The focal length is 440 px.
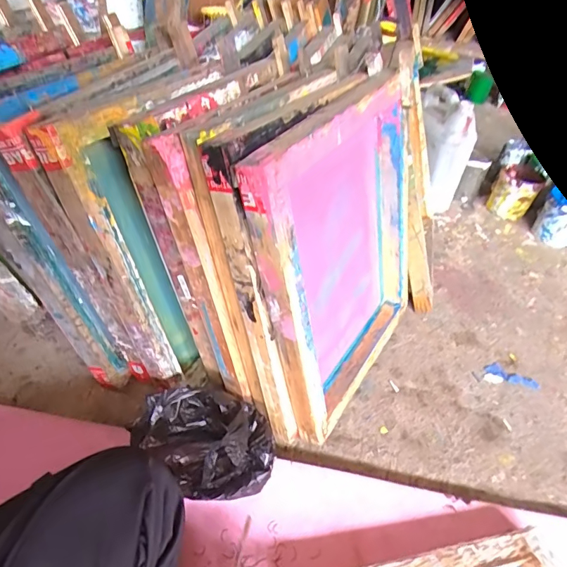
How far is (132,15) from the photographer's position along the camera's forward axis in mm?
837

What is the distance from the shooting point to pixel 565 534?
2.006 feet

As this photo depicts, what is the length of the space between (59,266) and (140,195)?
0.19 meters

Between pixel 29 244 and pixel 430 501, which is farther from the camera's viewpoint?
pixel 430 501

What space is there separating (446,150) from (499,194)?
27.3 cm

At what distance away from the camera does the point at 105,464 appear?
48.0 centimetres

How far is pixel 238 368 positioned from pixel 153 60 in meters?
0.48

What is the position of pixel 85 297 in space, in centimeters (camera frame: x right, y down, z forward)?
(-30.4, 2.2, 66.9)

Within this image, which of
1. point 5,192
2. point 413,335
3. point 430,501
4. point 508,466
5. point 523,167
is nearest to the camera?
point 5,192

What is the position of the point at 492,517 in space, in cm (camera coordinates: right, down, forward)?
(29.7, 33.2, 61.9)

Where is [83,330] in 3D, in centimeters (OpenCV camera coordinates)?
(-29.7, 7.0, 64.7)

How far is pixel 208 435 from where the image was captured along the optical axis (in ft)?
2.18

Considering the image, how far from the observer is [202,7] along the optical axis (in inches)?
43.73

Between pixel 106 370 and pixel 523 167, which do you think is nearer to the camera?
pixel 106 370

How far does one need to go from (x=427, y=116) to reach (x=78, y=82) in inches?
33.49

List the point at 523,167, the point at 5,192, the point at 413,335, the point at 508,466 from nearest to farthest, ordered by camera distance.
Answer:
the point at 5,192 → the point at 508,466 → the point at 413,335 → the point at 523,167

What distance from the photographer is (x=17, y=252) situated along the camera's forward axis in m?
0.58

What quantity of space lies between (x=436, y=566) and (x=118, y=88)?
73.6 centimetres

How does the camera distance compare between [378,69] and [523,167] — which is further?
[523,167]

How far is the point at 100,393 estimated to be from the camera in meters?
0.73

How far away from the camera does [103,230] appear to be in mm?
523

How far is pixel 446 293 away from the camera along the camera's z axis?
3.282 feet

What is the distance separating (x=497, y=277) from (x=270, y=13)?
875 mm
